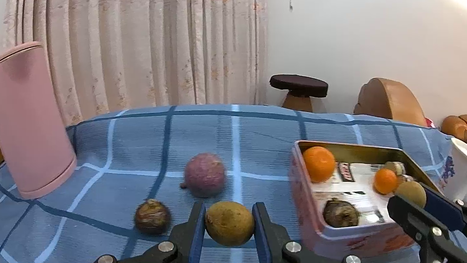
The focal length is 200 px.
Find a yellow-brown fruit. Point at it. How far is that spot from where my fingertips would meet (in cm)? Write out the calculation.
Where the fingertips would meet: at (226, 208), depth ≈ 13.1 cm
Yellow-brown fruit: at (229, 222), depth ≈ 10.2 cm
Ahead = object depth - fingertip depth = 10.2 - 13.1 = -2.9 cm
Right of the fingertips ≈ 0.2 cm
Down from the fingertips ≈ 0.0 cm
Distance = sqrt(ahead^2 + right^2 + down^2) = sqrt((-2.9)^2 + 0.2^2 + 0.0^2) = 2.9 cm
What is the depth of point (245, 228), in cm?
10.2
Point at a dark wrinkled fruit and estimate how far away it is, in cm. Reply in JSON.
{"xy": [152, 215], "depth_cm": 18.1}
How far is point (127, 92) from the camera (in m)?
1.02
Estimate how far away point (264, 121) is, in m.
0.30
